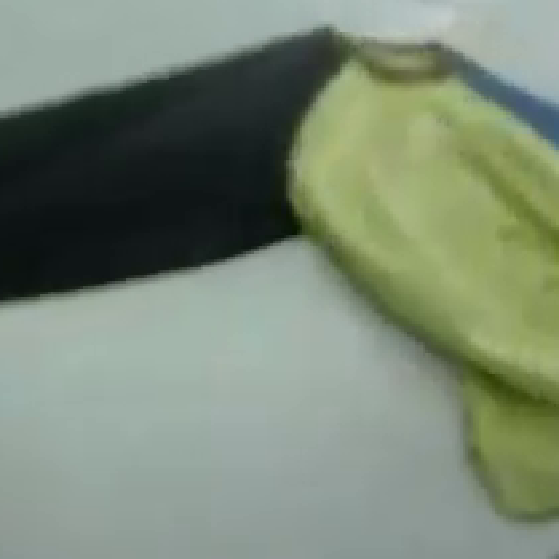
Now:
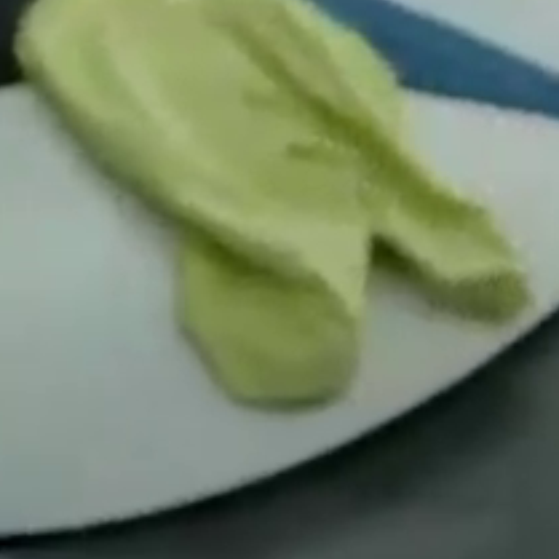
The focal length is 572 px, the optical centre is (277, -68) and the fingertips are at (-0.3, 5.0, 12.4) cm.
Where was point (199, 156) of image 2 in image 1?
[476, 298]
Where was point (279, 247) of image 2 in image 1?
[554, 377]
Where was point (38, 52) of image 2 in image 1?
[313, 198]
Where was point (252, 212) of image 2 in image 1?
[525, 346]
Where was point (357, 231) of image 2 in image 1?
out of view
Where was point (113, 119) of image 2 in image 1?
[397, 266]
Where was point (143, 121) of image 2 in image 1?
[421, 266]
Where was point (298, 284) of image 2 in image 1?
out of view
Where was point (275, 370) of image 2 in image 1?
[551, 486]
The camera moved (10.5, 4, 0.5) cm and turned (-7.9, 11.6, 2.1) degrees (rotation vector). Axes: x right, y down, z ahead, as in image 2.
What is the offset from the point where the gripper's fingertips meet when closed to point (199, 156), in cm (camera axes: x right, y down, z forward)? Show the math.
In image 1: (476, 298)
Lens distortion: too large to triangulate
Estimated depth ≈ 30.0 cm
Right of the camera ≈ -4.4 cm
Down from the camera ≈ 12.5 cm
From the fingertips = (right, down, depth) − fingertips = (-4.4, 12.5, 30.0) − (-0.3, 5.0, 12.4) = (-4.1, 7.5, 17.6) cm
Is that point where the fingertips would close? no
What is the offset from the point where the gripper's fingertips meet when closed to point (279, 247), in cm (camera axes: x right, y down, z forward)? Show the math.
In image 1: (554, 377)
Lens distortion: too large to triangulate
Estimated depth ≈ 24.3 cm
Right of the camera ≈ 0.1 cm
Down from the camera ≈ 15.1 cm
From the fingertips = (right, down, depth) − fingertips = (0.1, 15.1, 24.3) − (-0.3, 5.0, 12.4) = (0.4, 10.1, 11.9) cm
Is that point where the fingertips would close? no
